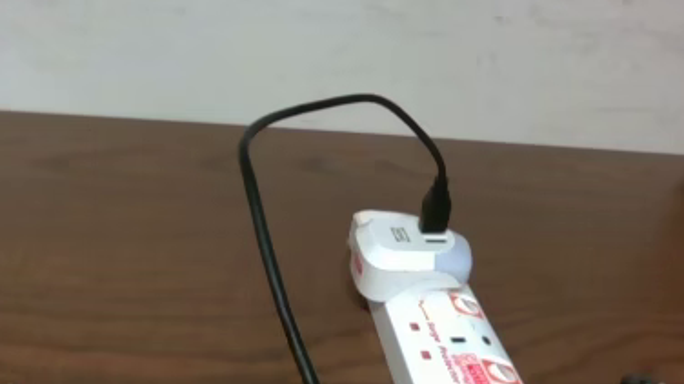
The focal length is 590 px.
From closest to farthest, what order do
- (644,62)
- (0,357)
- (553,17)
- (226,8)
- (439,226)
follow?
(0,357) → (439,226) → (226,8) → (553,17) → (644,62)

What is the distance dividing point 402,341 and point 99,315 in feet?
0.60

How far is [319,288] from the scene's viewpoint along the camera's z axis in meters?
0.40

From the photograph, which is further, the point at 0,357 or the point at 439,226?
the point at 439,226

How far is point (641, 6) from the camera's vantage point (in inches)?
24.96

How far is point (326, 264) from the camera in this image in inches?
16.77

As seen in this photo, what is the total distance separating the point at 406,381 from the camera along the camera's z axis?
0.31 m

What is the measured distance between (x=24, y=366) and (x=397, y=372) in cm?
20.4

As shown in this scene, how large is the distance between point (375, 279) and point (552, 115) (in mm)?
417

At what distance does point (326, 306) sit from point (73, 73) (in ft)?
1.20

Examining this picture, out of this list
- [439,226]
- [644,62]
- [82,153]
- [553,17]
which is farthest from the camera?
[644,62]

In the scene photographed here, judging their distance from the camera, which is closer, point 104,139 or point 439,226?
point 439,226

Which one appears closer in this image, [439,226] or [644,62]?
[439,226]

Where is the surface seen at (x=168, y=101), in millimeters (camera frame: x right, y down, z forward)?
(-177, -92, 595)

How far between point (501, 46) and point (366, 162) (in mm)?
189

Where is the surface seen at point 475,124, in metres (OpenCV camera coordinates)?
(0.146, -0.073, 0.669)

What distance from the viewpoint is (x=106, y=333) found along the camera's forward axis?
33.2cm

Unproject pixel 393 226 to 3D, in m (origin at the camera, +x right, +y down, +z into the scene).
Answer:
(0.031, 0.022, 0.364)

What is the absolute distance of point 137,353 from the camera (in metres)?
0.32

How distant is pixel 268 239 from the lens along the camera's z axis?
17.36 inches

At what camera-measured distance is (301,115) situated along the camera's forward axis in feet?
2.07

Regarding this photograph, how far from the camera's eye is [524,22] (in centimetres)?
62.1

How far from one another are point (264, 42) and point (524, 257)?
316 millimetres
